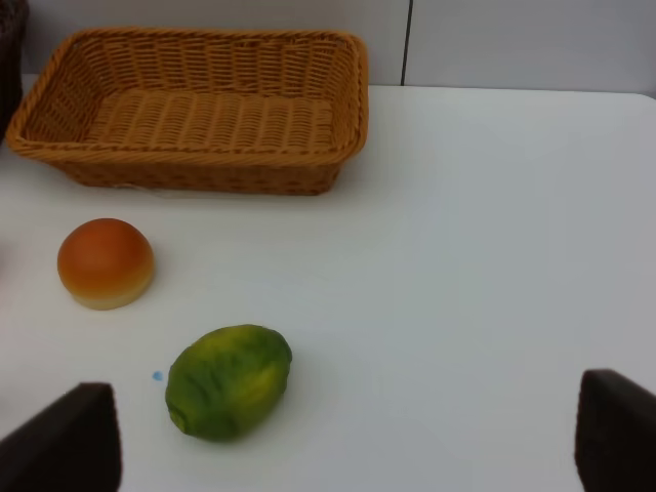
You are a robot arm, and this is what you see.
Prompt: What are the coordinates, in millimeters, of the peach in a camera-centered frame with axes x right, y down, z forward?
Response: (-160, 9, 449)

